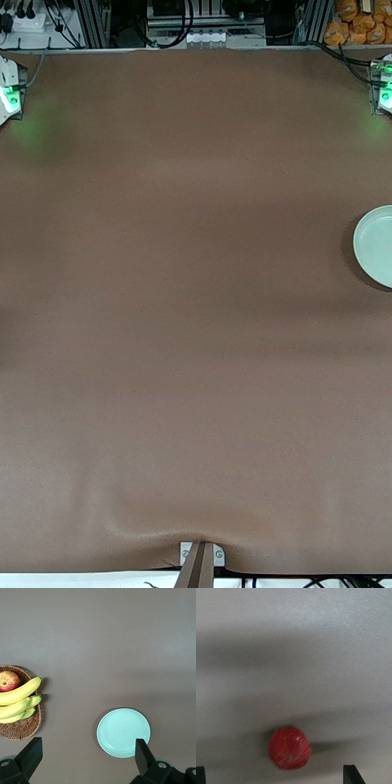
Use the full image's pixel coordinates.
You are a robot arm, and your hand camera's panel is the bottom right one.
What about the strawberry at (289, 748), within 0.007 m of the jaw tips? Reply YES or NO.
Answer: NO
